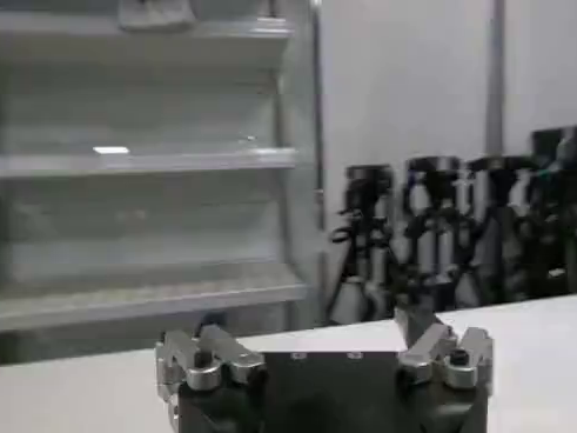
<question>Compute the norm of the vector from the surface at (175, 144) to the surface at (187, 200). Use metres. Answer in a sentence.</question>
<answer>The surface at (175, 144) and the surface at (187, 200) sit about 0.20 m from each other.</answer>
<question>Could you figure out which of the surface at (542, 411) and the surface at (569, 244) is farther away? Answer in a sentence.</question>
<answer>Comparing the surface at (569, 244) and the surface at (542, 411), the more distant object is the surface at (569, 244).</answer>
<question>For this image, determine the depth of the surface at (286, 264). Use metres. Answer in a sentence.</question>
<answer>The z-distance from the camera to the surface at (286, 264) is 1.32 m.</answer>
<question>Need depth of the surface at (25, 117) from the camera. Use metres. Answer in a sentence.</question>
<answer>The distance from the camera to the surface at (25, 117) comes out to 1.23 m.</answer>
